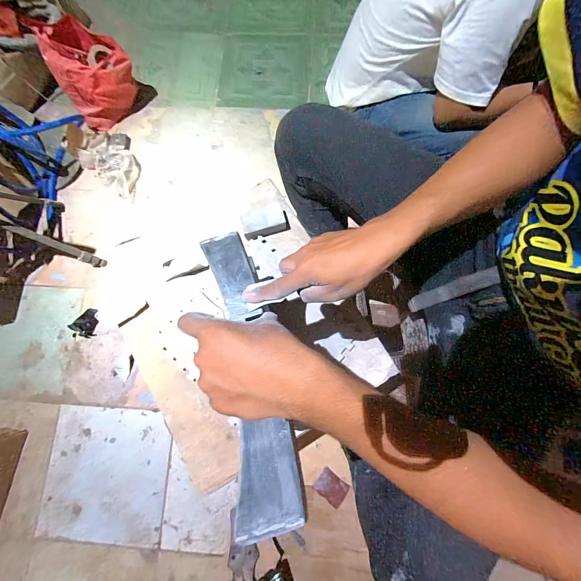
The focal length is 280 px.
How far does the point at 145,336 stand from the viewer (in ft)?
1.929

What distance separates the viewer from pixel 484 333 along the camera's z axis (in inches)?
15.11

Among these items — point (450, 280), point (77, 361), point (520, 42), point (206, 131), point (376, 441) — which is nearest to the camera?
point (376, 441)

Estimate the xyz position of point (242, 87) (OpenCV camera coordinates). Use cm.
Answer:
(-20.2, -84.7, 116.6)

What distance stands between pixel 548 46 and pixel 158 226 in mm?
1106

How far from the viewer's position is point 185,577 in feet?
2.750

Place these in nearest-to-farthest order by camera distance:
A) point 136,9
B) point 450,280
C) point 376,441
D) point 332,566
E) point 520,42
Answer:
point 376,441, point 450,280, point 520,42, point 332,566, point 136,9

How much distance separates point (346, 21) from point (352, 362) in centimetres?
158.3

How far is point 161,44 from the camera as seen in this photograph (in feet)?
4.042

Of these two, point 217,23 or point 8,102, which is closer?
point 8,102

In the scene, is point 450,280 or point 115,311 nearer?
point 450,280

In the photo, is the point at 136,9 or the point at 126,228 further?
the point at 136,9

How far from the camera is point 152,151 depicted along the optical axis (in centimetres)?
112.1

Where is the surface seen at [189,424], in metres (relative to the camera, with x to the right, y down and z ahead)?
(-0.196, 0.262, 0.550)

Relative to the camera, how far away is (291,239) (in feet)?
2.027

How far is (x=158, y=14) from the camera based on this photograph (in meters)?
1.309

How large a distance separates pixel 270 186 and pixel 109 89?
0.879m

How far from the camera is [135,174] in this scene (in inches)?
42.84

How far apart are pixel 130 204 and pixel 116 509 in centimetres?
104.2

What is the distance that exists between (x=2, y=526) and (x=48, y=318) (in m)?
0.648

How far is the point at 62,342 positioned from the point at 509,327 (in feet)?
4.147

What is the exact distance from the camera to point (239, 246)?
32.1cm

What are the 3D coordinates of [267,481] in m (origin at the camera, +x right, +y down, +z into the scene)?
(-0.016, 0.129, 0.191)
